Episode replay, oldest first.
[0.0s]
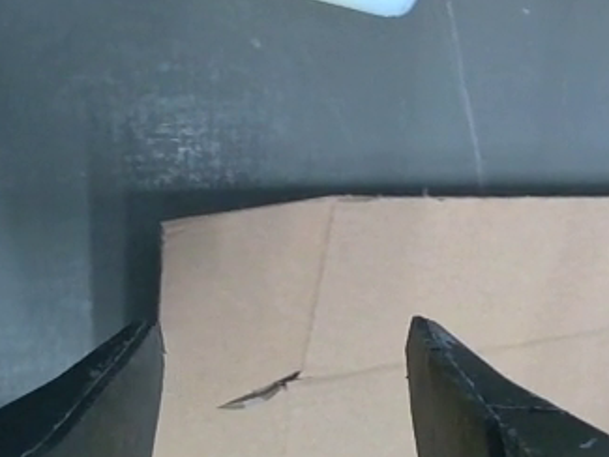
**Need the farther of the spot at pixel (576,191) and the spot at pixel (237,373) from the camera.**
the spot at pixel (576,191)

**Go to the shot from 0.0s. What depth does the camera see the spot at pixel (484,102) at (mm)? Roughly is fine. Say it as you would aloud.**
two hundred forty-one millimetres

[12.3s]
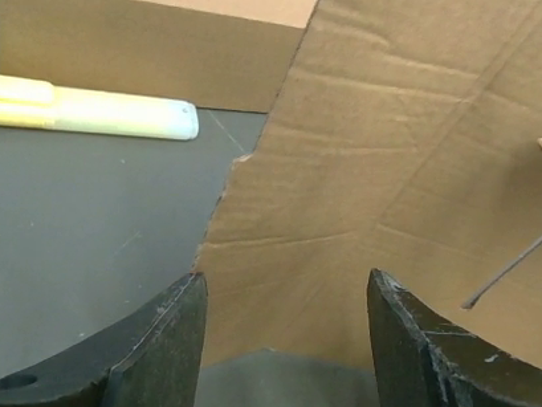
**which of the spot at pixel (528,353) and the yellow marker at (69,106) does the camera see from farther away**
the yellow marker at (69,106)

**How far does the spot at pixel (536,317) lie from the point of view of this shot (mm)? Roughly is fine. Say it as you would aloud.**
two hundred five millimetres

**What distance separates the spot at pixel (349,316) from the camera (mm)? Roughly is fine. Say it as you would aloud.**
two hundred sixteen millimetres

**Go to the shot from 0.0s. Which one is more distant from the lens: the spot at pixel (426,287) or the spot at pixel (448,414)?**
the spot at pixel (426,287)

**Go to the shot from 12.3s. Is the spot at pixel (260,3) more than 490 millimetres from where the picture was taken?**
no

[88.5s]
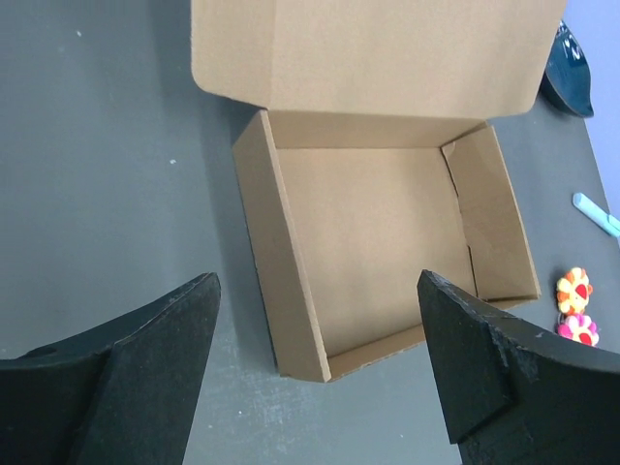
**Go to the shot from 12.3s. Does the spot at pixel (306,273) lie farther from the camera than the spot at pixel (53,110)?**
no

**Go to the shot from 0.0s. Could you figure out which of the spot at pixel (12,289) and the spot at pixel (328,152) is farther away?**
the spot at pixel (328,152)

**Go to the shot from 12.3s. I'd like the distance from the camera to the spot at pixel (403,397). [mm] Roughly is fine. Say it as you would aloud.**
one hundred one millimetres

